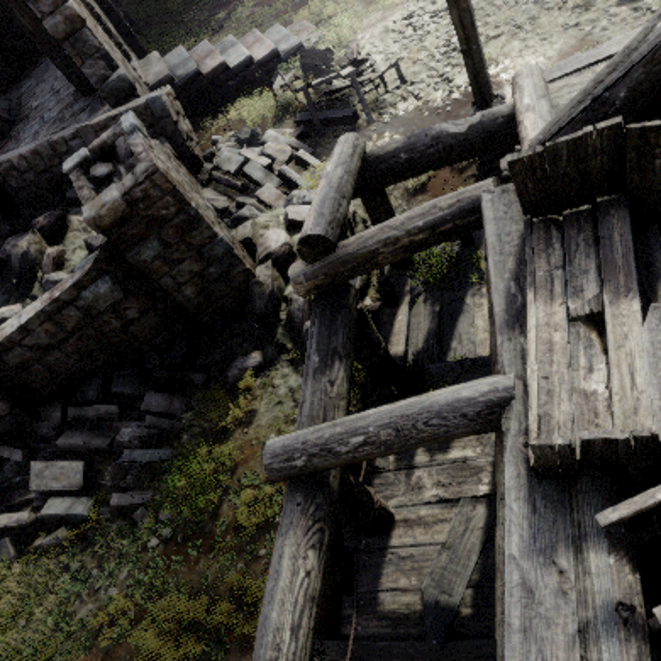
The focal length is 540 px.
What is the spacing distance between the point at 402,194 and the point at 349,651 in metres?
8.53

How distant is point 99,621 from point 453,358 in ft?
20.9

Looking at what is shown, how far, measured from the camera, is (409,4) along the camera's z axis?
15.9 m

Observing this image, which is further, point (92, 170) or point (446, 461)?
point (92, 170)

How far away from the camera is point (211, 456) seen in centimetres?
833

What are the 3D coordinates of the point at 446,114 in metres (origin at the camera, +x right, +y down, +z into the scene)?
(2.55, -4.52, 12.13)

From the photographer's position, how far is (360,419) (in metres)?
4.45

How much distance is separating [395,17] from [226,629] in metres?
15.6

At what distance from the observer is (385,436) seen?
13.9 feet

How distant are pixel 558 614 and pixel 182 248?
25.6 feet

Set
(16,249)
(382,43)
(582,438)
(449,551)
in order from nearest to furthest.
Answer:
1. (582,438)
2. (449,551)
3. (16,249)
4. (382,43)

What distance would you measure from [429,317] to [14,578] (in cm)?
770

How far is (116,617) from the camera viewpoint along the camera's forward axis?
7417 millimetres

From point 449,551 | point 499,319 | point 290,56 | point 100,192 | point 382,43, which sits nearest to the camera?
point 499,319

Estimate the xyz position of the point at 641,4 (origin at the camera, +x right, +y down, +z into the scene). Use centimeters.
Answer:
(620, -635, 1120)

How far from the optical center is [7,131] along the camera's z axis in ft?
65.2

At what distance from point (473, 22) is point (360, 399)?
585 cm

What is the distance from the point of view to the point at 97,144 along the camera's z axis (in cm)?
893

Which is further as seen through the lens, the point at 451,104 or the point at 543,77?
the point at 451,104

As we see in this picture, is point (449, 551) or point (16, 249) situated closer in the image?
point (449, 551)

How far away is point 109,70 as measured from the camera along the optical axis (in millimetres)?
13646

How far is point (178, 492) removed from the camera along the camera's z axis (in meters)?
8.26

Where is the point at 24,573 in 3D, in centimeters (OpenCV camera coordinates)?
(-486, 393, 862)
